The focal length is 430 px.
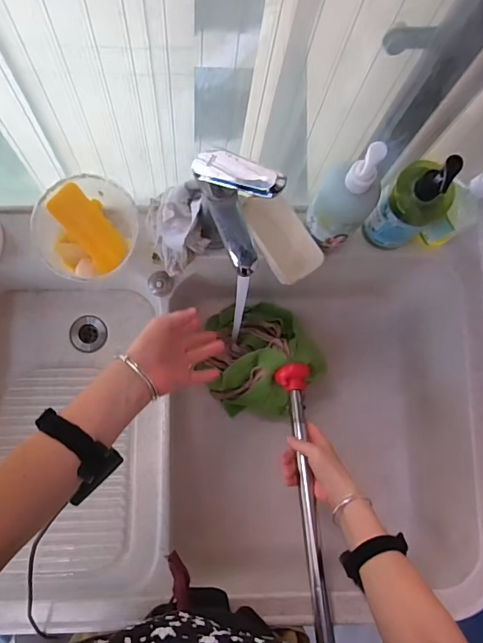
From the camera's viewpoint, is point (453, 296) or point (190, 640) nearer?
point (190, 640)

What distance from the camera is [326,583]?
573 millimetres

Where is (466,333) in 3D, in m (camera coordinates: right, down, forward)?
(0.330, 0.025, 0.678)

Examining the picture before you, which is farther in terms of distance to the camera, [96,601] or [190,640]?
[96,601]

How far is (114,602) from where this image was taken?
21.23 inches

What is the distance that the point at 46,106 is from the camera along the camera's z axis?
75.0cm

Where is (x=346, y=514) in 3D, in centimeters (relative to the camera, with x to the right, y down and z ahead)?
(13.6, 25.5, 54.5)

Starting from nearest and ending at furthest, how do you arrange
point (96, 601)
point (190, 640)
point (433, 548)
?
point (190, 640) → point (96, 601) → point (433, 548)

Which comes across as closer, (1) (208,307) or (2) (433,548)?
(2) (433,548)

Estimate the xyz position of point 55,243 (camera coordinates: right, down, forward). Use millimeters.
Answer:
(-266, -106, 617)

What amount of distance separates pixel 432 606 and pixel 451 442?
12.91 inches

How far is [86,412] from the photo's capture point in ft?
1.28

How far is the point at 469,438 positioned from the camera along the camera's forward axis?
2.106ft

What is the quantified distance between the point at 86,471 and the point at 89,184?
1.343 feet

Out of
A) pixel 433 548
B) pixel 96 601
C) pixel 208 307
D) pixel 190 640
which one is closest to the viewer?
pixel 190 640

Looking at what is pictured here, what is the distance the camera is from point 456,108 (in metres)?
0.83

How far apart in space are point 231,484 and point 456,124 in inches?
29.85

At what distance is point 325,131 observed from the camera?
796 millimetres

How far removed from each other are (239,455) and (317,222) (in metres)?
0.44

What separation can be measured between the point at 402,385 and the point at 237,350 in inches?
12.04

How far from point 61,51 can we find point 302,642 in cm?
88.5

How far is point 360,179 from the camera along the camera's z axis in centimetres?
53.8

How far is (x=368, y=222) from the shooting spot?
65.4cm
